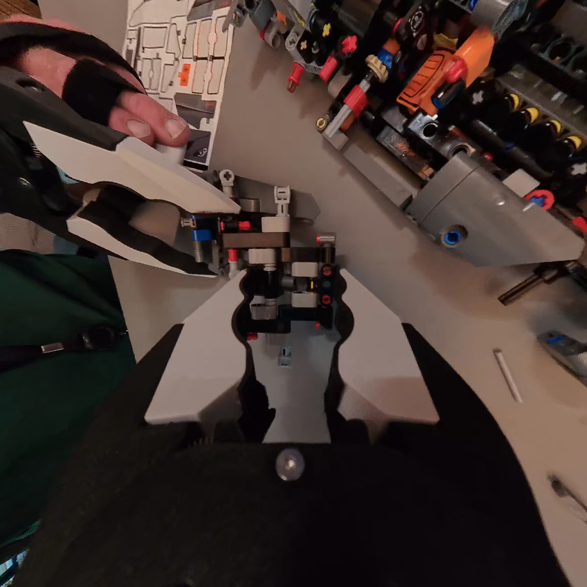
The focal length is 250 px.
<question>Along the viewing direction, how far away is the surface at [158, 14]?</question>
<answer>Roughly 21.2 centimetres.</answer>
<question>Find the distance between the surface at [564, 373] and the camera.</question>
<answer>Roughly 10.7 centimetres.</answer>
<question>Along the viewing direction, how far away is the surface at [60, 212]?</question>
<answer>Roughly 16.4 centimetres.</answer>
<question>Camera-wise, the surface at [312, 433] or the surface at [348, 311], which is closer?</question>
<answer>The surface at [348, 311].</answer>
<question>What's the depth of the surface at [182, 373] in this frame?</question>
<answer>Roughly 7.2 centimetres.</answer>
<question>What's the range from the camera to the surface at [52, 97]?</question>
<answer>Roughly 11.1 centimetres.</answer>
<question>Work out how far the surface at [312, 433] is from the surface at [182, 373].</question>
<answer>Roughly 13.7 centimetres.</answer>
